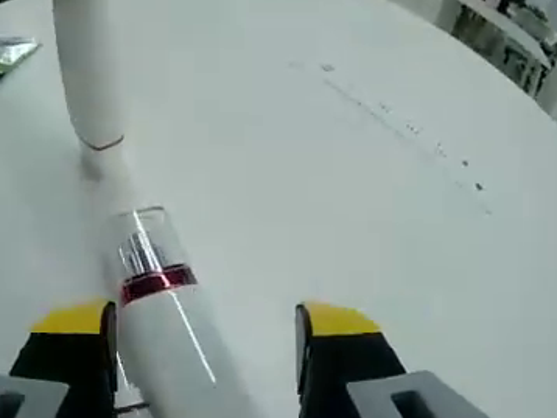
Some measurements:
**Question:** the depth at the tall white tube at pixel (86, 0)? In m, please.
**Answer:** 0.11 metres.

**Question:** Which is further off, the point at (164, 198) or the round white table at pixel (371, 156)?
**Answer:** The round white table at pixel (371, 156).

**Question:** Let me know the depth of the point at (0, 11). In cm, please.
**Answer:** 31 centimetres.

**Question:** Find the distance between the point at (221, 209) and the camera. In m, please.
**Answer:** 0.23 metres.

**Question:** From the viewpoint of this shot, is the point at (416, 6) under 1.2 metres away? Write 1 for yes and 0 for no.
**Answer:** 0

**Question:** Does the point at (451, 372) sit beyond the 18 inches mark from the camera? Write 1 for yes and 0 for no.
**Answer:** 0

